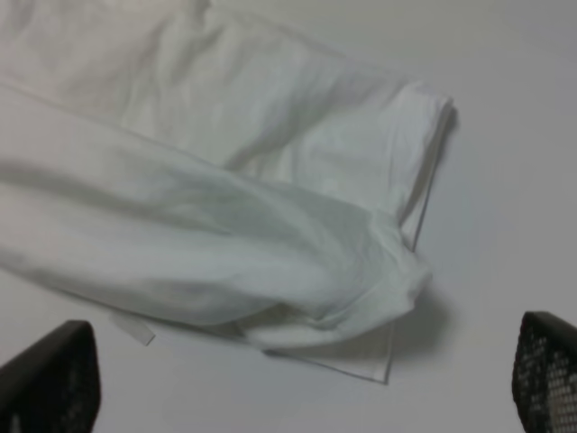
**Could you estimate how far the spot at x=288, y=84 is from the camera?
[A] 0.350 m
[B] 0.723 m**
[A] 0.350 m

**Measure the spot at x=400, y=109 to the spot at x=41, y=295, straight line.
[A] 0.112 m
[B] 0.259 m
[C] 0.170 m
[D] 0.394 m**
[B] 0.259 m

**Work out how far the spot at x=237, y=326 is from the camera's viewpoint.
[A] 0.336 m
[B] 0.202 m
[C] 0.121 m**
[A] 0.336 m

